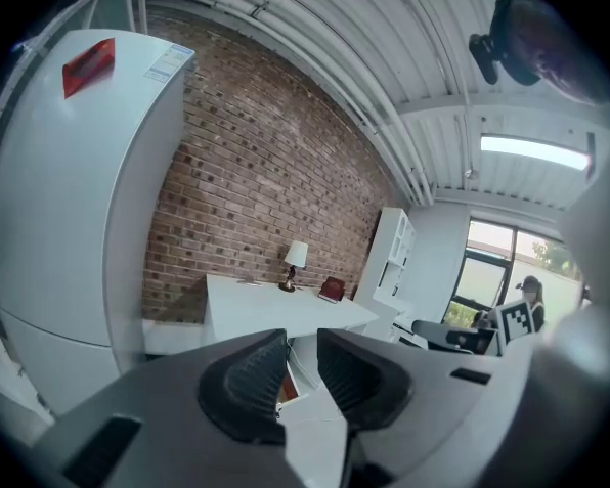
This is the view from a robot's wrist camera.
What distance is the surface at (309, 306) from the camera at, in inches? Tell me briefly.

Approximately 37.5 in.

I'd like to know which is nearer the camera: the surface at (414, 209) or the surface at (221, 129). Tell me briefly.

The surface at (221, 129) is in front.

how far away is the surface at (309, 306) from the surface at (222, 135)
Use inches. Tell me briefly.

~47.5 in

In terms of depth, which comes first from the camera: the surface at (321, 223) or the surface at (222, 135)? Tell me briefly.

The surface at (222, 135) is in front.

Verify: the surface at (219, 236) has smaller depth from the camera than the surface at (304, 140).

yes

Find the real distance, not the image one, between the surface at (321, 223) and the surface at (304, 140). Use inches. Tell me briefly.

That's roughly 27.8 in.

